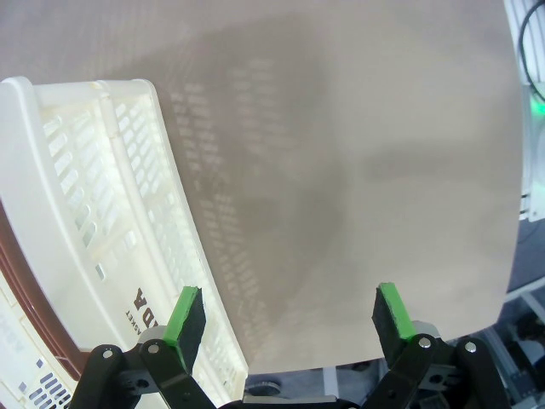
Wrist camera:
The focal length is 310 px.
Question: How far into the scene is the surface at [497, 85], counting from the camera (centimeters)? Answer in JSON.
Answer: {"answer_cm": 23}

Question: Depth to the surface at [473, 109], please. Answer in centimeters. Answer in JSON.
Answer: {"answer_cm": 24}

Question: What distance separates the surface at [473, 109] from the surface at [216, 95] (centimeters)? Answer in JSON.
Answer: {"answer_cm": 24}

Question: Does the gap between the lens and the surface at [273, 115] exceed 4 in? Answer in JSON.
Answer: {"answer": true}

